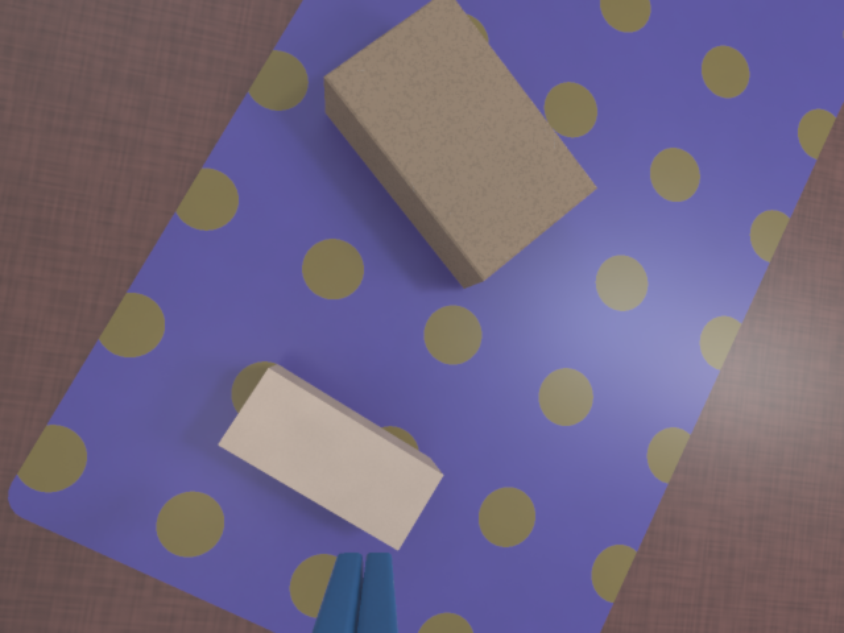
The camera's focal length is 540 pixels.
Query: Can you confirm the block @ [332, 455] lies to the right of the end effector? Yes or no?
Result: No.
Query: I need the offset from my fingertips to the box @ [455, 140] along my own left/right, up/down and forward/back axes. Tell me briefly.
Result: The box @ [455, 140] is 0.025 meters to the right, 0.090 meters up and 0.112 meters forward.
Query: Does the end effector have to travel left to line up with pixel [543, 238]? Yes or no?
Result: No.
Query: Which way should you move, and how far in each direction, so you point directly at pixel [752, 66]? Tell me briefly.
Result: 0.168 meters to the right and 0.128 meters up to line up with pixel [752, 66].
